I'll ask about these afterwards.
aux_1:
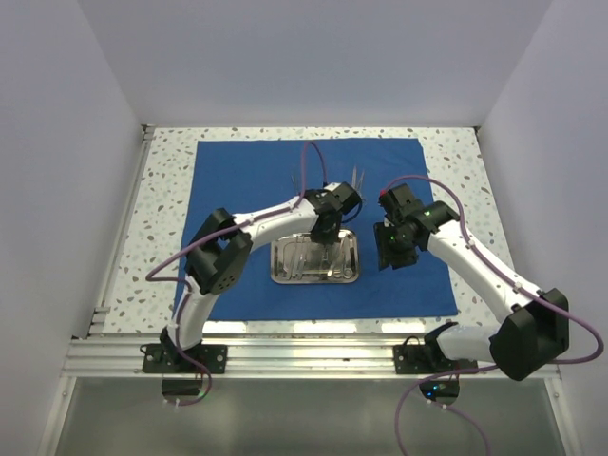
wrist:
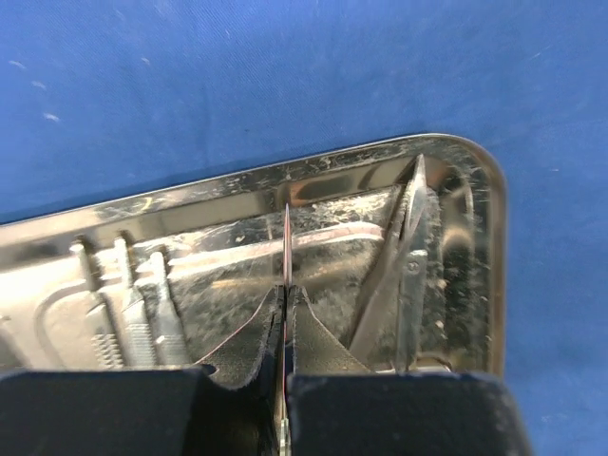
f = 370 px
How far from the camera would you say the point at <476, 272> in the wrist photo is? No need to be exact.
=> 0.16 m.
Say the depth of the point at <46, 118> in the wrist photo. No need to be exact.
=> 0.13 m.
